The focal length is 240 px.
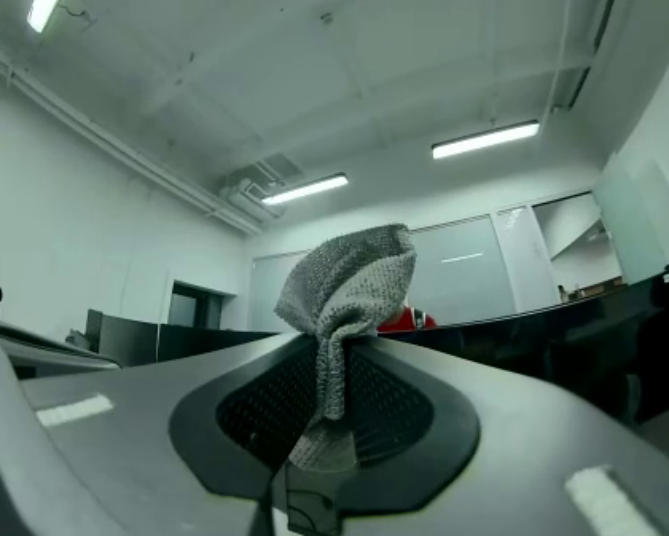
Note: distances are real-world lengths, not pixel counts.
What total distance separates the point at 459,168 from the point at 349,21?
223.1 cm

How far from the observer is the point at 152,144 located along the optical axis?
235.3cm

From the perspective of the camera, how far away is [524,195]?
2.37 metres

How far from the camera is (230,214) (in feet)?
10.66

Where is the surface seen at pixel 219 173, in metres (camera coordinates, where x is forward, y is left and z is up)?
(3.269, 1.794, 1.398)

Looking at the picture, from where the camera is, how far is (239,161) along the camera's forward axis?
10.042 ft

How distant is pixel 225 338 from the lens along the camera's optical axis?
3.219 ft

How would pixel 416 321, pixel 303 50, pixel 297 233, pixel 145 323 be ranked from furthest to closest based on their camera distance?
1. pixel 297 233
2. pixel 303 50
3. pixel 416 321
4. pixel 145 323

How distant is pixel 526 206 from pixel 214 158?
13.802ft

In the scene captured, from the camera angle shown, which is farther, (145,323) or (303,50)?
(303,50)

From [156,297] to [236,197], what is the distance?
67.71 inches

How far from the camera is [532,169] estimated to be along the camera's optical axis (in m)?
2.36

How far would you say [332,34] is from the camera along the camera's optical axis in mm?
1421

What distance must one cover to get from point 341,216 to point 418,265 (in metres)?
1.29

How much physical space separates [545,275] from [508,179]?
1.24 m

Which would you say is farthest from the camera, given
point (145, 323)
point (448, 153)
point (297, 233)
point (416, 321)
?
point (297, 233)

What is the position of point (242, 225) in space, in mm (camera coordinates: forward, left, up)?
(3589, 1442, 629)

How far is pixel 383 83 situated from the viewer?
6.908 feet

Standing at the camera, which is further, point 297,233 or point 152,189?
point 297,233

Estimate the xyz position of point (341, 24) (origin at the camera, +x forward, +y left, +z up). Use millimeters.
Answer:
(1421, -66, 2078)

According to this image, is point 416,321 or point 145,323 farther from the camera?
point 416,321

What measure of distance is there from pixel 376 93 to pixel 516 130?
1.56 metres

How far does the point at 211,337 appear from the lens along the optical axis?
984mm
